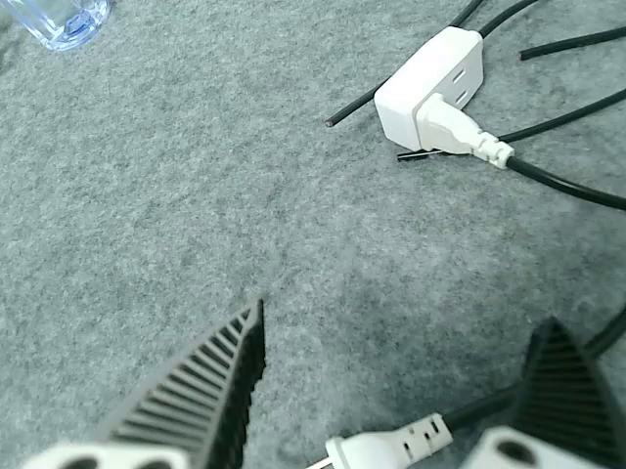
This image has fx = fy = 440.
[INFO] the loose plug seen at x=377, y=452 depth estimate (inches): 5.0
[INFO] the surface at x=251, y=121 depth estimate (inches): 8.3
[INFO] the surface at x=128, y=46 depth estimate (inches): 10.2
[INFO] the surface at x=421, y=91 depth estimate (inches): 6.3
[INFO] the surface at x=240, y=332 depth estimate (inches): 4.4
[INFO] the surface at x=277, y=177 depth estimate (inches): 7.6
